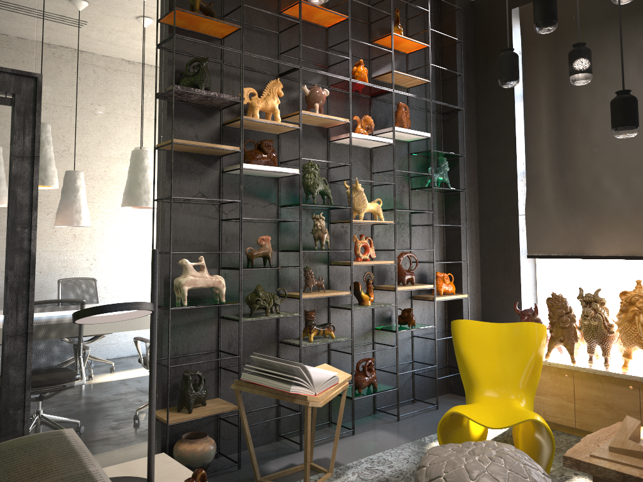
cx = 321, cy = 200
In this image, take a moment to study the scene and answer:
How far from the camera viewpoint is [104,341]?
338 cm

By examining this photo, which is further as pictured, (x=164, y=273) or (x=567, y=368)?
(x=567, y=368)

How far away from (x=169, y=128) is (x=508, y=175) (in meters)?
3.25

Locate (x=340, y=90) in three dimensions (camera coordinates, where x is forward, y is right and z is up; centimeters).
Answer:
(468, 16, 93)

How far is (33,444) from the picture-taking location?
1284 mm

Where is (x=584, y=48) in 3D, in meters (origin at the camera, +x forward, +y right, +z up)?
(3.15, 1.49, 0.87)

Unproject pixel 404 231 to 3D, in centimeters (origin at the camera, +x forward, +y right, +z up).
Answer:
(510, 76, -29)

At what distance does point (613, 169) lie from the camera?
4.57 meters

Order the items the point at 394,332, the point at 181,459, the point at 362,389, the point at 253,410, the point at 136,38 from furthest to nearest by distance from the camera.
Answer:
the point at 394,332 > the point at 362,389 > the point at 253,410 > the point at 136,38 > the point at 181,459

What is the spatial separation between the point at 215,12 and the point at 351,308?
2.35 m

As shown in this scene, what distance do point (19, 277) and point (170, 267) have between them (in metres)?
0.82

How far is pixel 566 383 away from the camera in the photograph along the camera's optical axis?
4.17 metres

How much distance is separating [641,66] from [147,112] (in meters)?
3.83

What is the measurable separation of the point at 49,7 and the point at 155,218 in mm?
1411

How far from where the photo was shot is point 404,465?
359cm

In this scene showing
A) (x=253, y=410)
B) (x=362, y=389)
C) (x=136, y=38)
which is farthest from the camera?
(x=362, y=389)

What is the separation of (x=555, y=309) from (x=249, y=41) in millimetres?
3062

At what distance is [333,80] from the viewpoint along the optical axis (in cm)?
466

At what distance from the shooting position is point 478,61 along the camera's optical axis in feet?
18.5

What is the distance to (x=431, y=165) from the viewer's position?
5.41 m

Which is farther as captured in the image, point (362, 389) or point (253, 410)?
point (362, 389)

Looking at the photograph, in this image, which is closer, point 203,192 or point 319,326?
point 203,192

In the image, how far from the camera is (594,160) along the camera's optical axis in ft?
15.4
